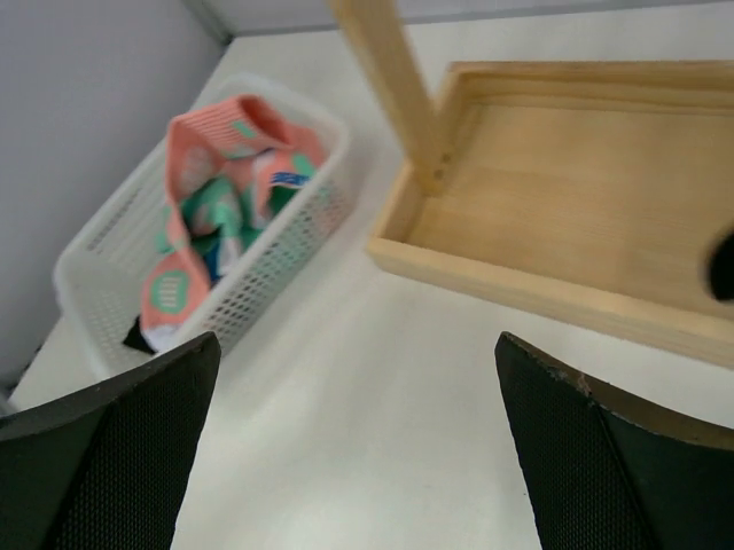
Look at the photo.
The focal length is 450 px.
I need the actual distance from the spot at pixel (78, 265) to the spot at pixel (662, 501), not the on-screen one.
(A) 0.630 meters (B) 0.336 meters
(A)

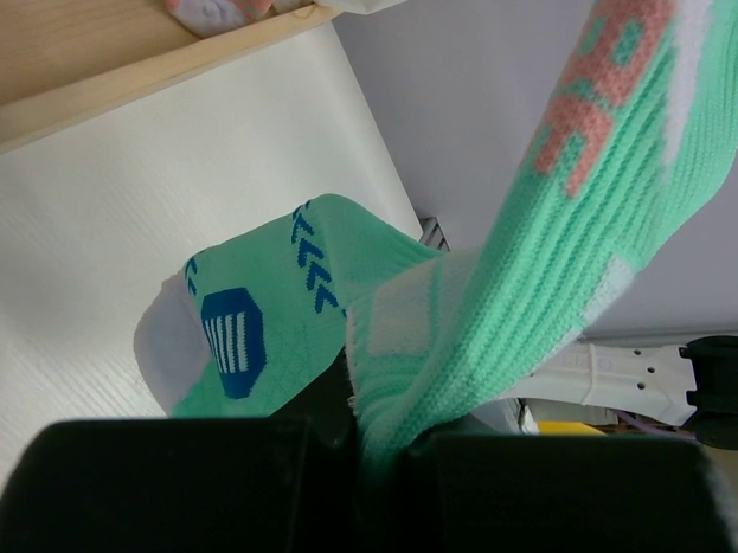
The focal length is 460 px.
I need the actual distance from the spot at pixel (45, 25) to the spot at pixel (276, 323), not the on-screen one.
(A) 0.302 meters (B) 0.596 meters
(A)

